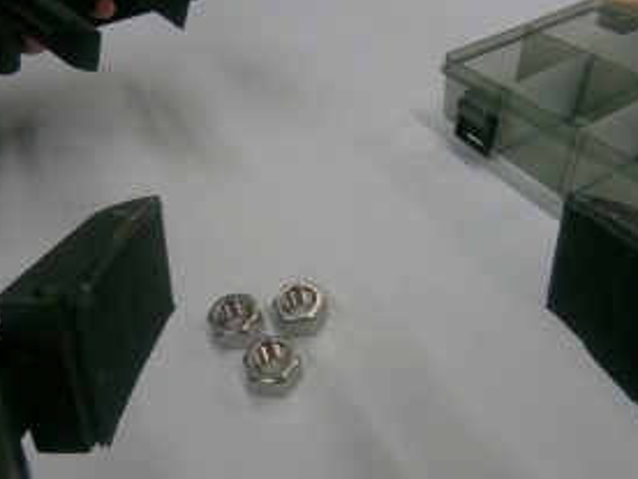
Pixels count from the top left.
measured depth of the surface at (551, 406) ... 17.9cm
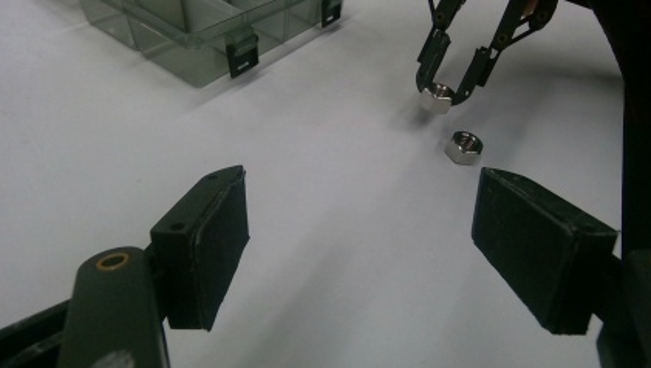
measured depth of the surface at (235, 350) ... 13.8cm
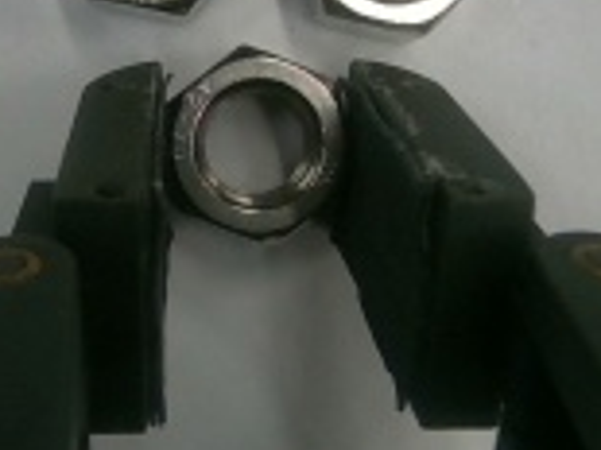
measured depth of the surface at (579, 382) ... 6.6cm
